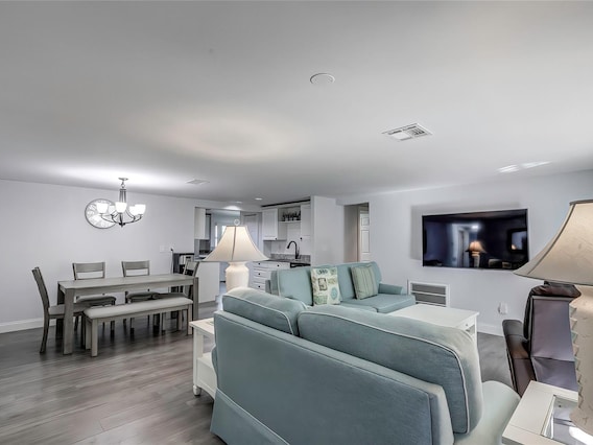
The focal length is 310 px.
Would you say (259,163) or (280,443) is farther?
(259,163)

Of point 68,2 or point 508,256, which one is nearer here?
point 68,2

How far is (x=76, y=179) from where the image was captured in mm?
4593

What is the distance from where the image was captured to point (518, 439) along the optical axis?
974 mm

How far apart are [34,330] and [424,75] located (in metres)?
6.01

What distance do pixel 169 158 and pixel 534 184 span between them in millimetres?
4699

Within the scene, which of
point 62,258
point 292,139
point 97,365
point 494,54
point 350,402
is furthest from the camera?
point 62,258

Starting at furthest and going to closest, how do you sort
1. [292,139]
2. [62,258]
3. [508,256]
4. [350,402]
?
[62,258]
[508,256]
[292,139]
[350,402]

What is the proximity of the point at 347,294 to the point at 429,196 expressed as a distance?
2294 millimetres

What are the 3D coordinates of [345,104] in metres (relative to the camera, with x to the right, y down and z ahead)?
(0.32, -0.78, 2.00)

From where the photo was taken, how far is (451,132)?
2.45 metres

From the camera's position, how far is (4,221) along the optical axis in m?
4.74

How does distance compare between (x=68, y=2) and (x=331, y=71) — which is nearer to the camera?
(x=68, y=2)

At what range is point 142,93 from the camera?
189cm

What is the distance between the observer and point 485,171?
3821 millimetres

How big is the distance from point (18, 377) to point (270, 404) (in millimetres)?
2988

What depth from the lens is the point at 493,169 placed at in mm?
3695

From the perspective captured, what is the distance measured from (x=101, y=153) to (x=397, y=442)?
136 inches

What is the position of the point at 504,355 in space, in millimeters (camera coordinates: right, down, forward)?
(2401, 1532, 3408)

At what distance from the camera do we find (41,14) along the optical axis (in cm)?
126

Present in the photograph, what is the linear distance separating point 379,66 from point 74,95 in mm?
1835

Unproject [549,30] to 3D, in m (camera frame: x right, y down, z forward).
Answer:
(1.07, -0.81, 1.25)

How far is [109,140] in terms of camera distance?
109 inches
